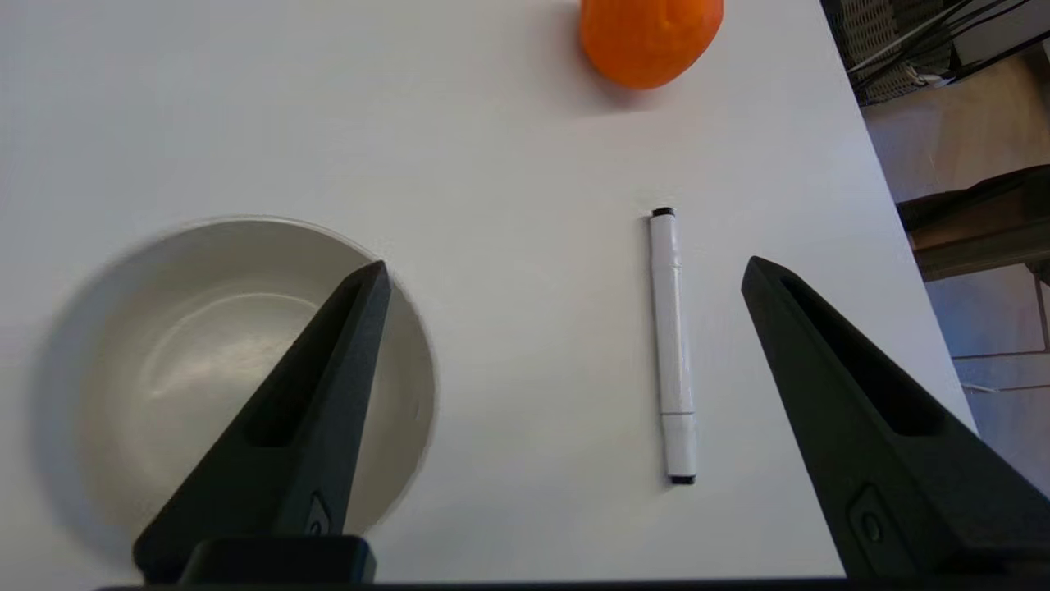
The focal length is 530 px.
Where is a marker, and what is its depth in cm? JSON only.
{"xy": [672, 345], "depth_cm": 30.0}
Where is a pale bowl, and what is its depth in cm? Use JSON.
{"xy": [163, 368], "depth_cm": 19.0}
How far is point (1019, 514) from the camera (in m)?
0.064
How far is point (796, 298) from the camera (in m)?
0.106
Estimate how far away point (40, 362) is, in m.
0.146
